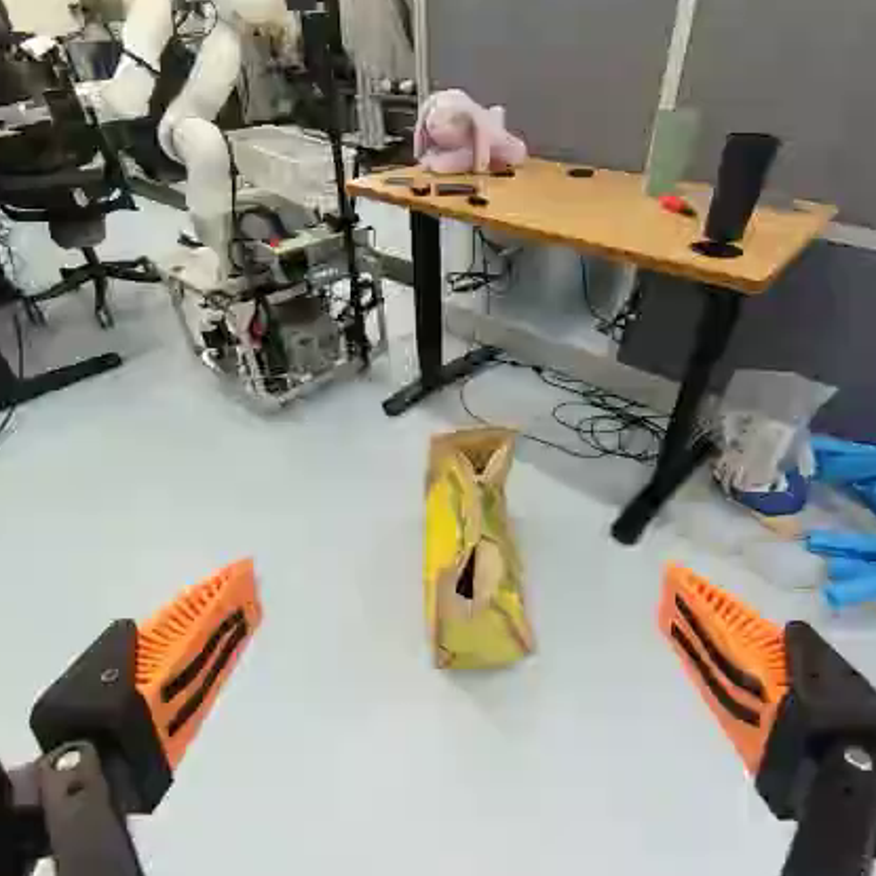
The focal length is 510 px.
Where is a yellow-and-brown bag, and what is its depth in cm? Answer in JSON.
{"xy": [482, 579], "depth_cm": 90.0}
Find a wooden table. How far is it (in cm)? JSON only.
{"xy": [598, 210], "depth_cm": 110.1}
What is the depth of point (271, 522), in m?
1.358
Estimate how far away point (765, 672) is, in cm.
12.4
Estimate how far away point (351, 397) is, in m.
1.809
